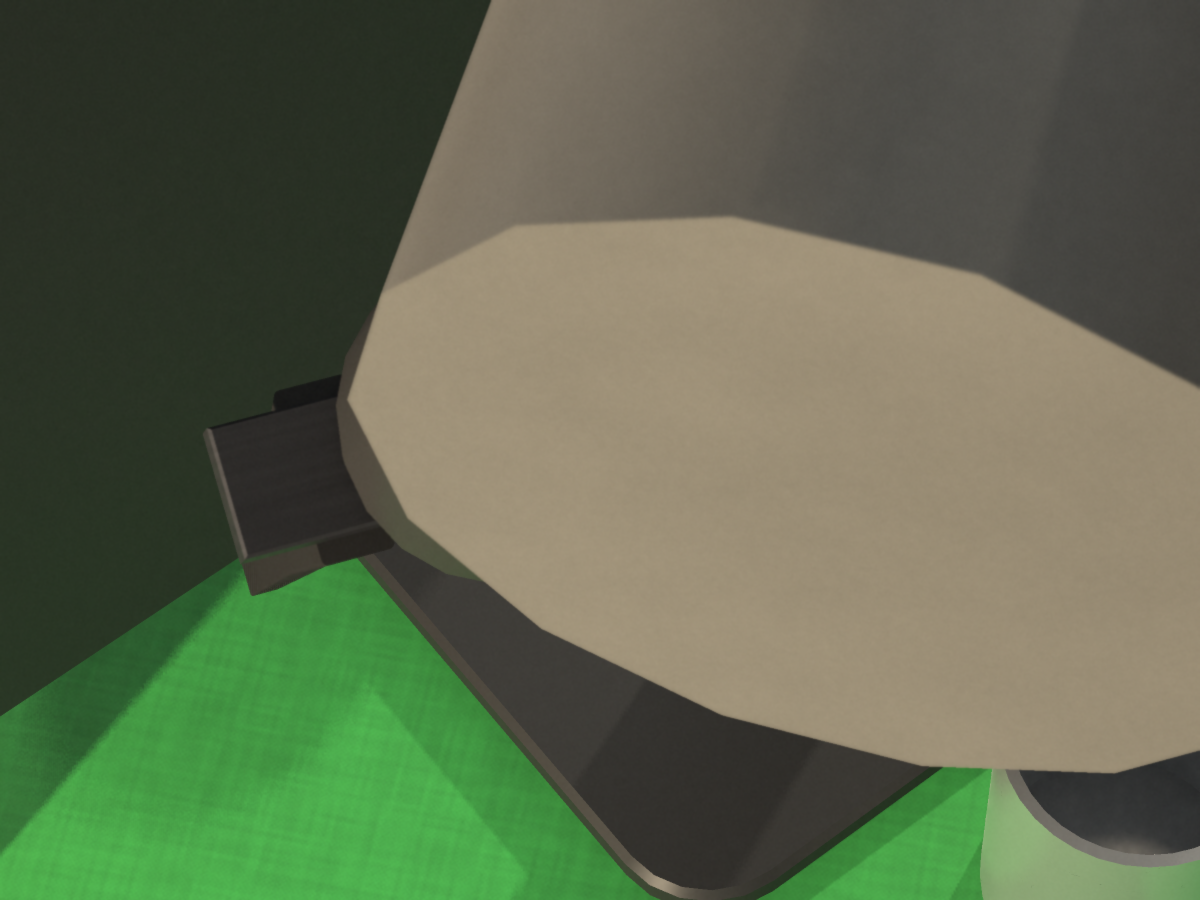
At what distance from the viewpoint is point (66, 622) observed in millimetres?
841

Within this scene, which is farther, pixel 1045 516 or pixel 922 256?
pixel 1045 516

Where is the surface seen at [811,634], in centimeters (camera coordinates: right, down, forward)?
(2.3, 2.0, 43.8)

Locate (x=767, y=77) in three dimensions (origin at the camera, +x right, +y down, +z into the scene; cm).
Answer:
(1.6, -3.5, 38.1)

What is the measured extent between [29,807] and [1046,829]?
0.26 m

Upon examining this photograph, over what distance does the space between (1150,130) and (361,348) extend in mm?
224

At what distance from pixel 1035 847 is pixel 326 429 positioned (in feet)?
1.18

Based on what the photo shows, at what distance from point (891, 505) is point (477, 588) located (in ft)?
2.02

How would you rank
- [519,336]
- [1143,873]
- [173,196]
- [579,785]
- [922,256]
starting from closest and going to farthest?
[922,256]
[519,336]
[173,196]
[1143,873]
[579,785]

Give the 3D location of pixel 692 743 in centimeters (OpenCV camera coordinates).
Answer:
(2.3, 7.2, 99.8)

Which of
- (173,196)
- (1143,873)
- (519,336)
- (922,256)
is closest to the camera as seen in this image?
(922,256)

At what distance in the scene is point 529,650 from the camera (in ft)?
3.32

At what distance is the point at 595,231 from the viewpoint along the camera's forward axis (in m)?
0.38

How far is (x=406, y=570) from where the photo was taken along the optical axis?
3.362 feet

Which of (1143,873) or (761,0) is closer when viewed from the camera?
(761,0)

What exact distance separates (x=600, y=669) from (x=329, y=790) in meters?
0.07

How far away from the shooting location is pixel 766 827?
3.236 ft

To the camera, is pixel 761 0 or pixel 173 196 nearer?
pixel 761 0

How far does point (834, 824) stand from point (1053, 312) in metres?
0.62

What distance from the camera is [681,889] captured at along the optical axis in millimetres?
979

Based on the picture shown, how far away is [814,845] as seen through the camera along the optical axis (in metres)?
0.98

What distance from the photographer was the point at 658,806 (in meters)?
0.99

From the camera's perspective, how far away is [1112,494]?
395 mm
